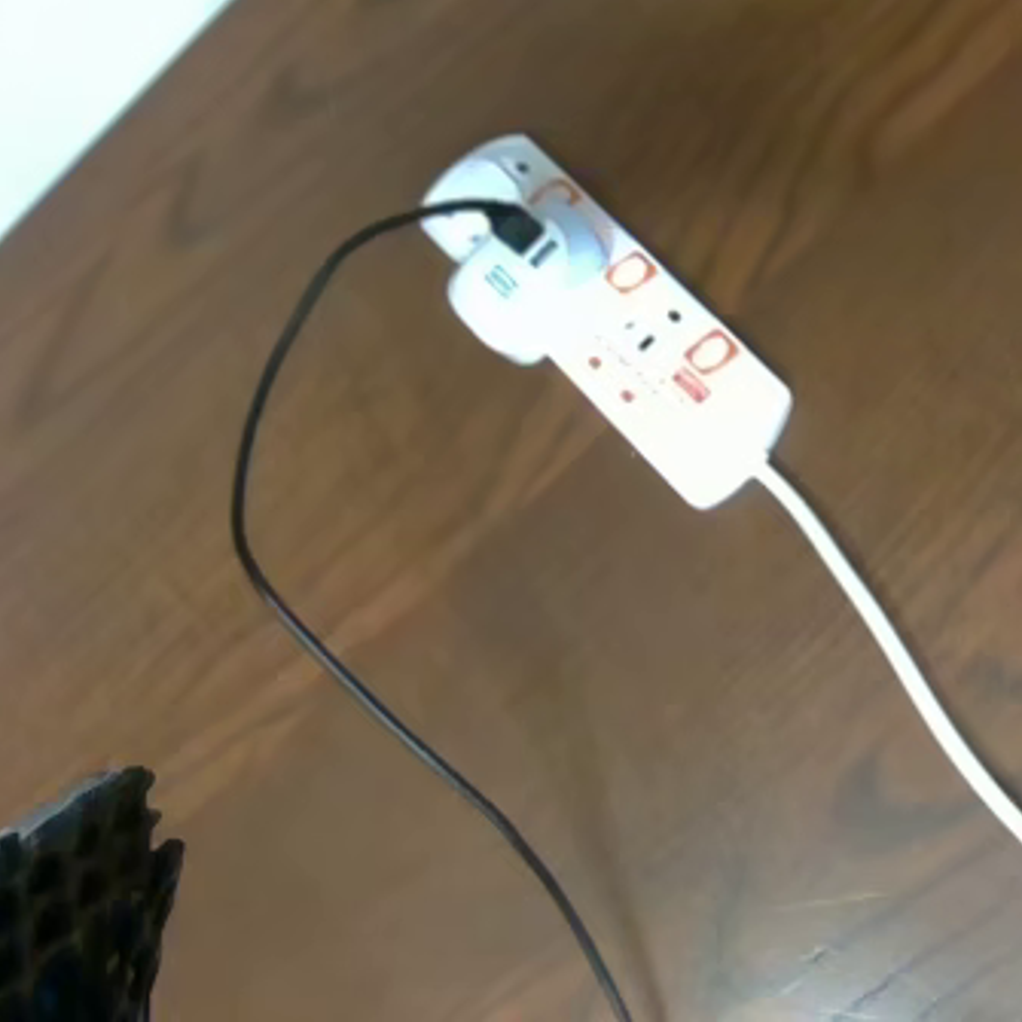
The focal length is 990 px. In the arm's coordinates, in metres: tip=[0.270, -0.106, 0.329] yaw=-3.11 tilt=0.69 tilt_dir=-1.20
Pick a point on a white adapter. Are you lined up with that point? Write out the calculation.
White adapter: pixel (581, 303)
Spot straight below the gripper: (825, 719)
Offset right in the image ≈ -0.098 m
Offset up in the image ≈ 0.179 m
Image right, in the arm's axes = (cos(yaw), sin(yaw)) = (cos(-3.11), sin(-3.11)) = (-1.000, -0.032)
Image up, in the arm's axes = (-sin(yaw), cos(yaw)) = (0.032, -1.000)
Move = offset right × image right + offset up × image up = -0.098 × (-1.000, -0.032) + 0.179 × (0.032, -1.000) = (0.104, -0.176) m
New position = tip + move = (0.270, -0.106) + (0.104, -0.176) = (0.374, -0.282) m
Distance to move = √(0.104² + (-0.176)²) = 0.204 m
Lined up (within 0.02 m)? 0.204 ≥ 0.02, so no
